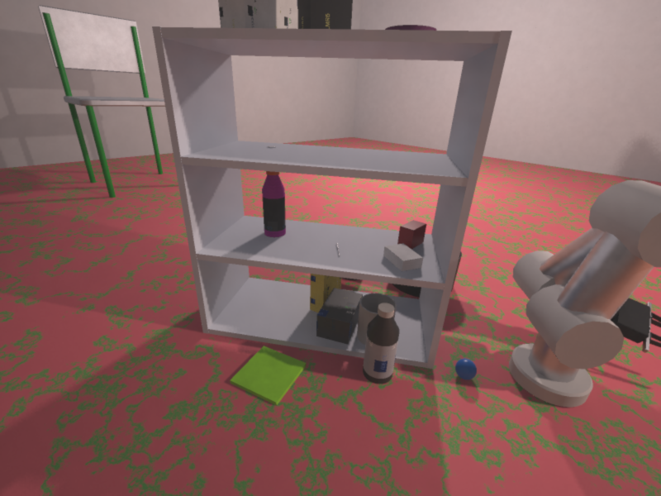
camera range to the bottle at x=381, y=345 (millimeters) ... 603
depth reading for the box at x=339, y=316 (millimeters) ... 716
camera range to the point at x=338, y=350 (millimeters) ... 712
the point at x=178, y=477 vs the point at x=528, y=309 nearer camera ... point at x=178, y=477
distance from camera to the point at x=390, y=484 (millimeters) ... 479
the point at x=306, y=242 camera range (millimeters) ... 740
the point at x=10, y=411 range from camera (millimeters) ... 562
